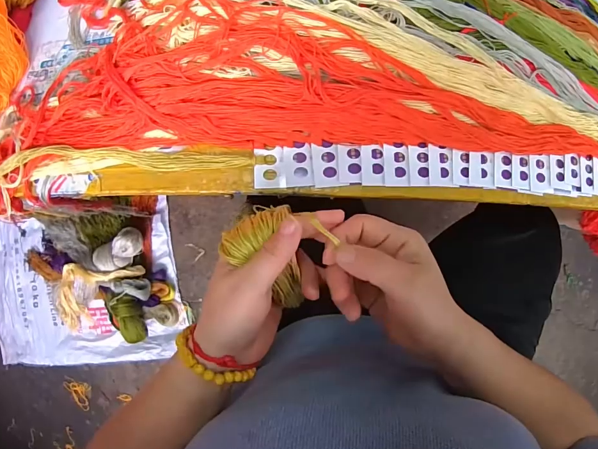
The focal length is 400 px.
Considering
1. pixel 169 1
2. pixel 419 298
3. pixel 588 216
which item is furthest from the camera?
pixel 588 216

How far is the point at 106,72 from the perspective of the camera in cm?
32.8

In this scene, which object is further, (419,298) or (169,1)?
(169,1)

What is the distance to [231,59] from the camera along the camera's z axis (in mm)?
323

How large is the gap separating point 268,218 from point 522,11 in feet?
1.112

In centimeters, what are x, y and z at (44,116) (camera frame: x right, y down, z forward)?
(-27.7, -11.8, 35.3)

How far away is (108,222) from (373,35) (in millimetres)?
872

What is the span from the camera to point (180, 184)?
0.354 metres

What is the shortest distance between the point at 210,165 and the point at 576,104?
378mm

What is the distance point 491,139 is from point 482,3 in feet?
0.470

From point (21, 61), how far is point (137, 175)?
9.05 inches

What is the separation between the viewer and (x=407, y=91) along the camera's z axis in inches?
12.79

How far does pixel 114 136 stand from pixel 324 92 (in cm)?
19.9

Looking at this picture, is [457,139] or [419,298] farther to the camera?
[457,139]

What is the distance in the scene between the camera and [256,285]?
0.785 ft

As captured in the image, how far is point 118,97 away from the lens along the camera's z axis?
0.332 metres

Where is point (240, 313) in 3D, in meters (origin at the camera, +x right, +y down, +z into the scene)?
(-0.036, 0.055, 0.240)

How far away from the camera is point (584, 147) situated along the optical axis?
32.1 cm

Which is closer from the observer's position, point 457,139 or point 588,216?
point 457,139

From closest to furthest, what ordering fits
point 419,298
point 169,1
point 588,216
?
1. point 419,298
2. point 169,1
3. point 588,216

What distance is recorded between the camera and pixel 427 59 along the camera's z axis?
0.319m

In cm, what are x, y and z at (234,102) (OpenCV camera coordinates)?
(-5.7, -10.6, 33.2)

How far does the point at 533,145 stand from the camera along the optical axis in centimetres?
32.6
